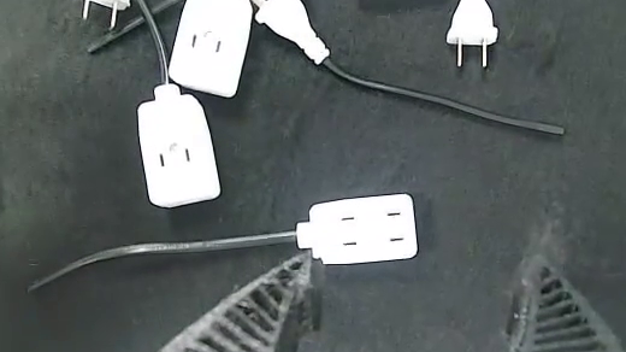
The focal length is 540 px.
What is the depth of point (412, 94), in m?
0.28
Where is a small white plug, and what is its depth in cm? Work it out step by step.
Position in the image: (474, 29)
Endpoints: (455, 13), (492, 23)
Size in pixels = √((492 − 455)² + (23 − 13)²) = 38 px
Physical size ≈ 1.9 cm
Depth = focal length × physical size ÷ size in pixels = 540 × 1.9 ÷ 38 = 27.0 cm
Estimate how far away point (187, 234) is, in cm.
27.1
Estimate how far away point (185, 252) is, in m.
0.27
